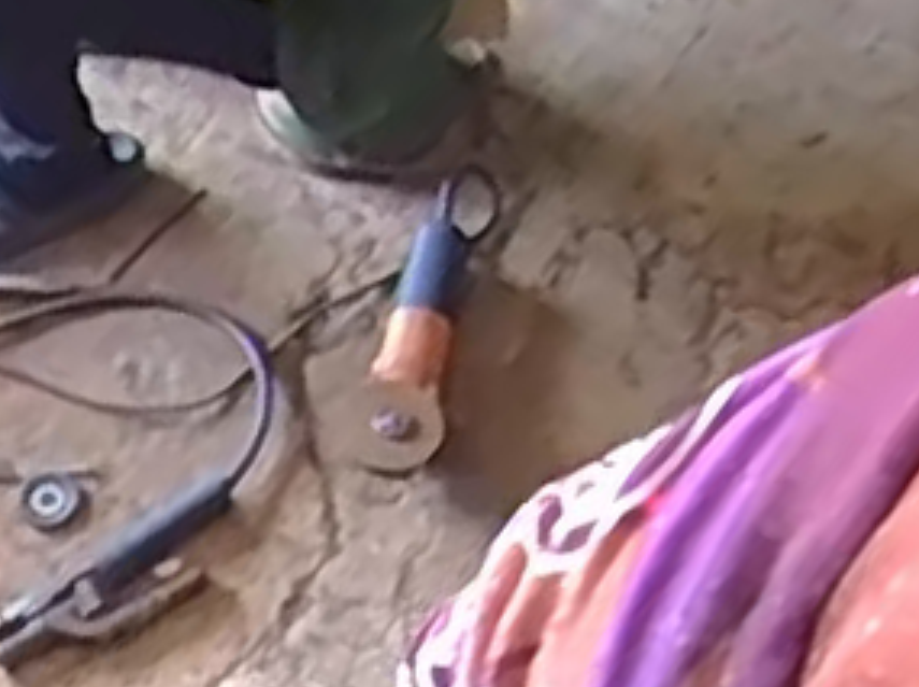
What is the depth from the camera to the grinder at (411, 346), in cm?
164.6
